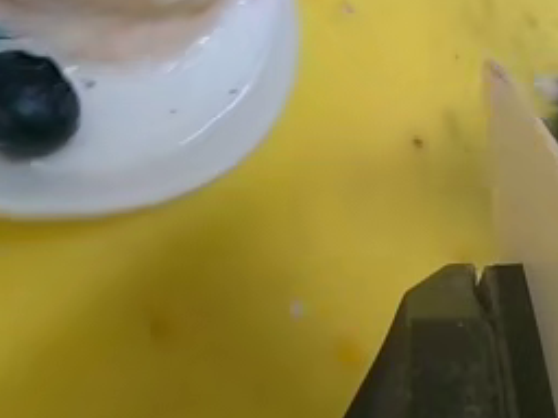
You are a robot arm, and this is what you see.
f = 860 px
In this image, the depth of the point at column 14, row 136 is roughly 4.4 inches.
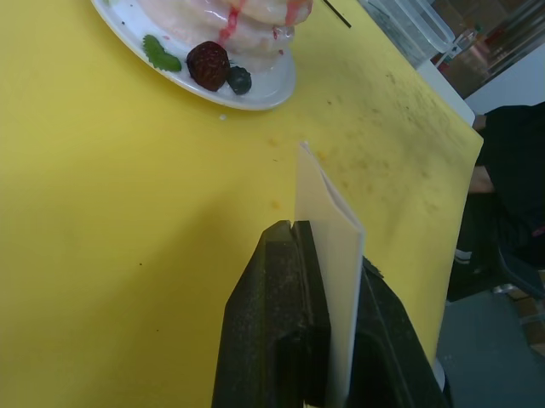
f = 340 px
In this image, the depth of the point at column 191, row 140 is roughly 5.7 inches.
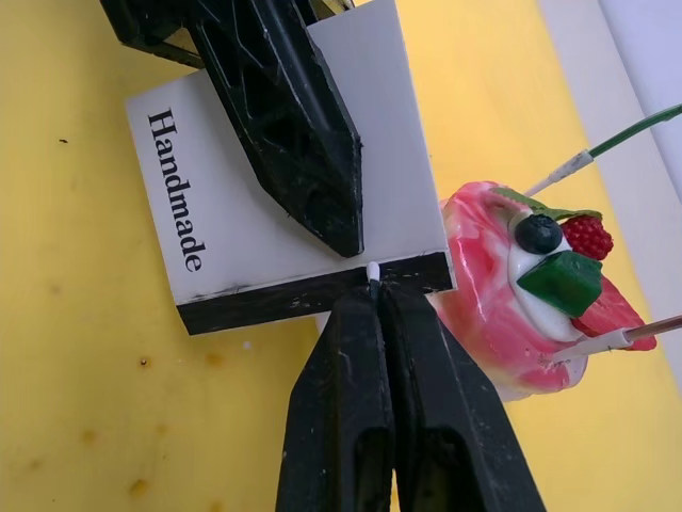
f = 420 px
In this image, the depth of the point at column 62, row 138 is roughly 5.4 inches.
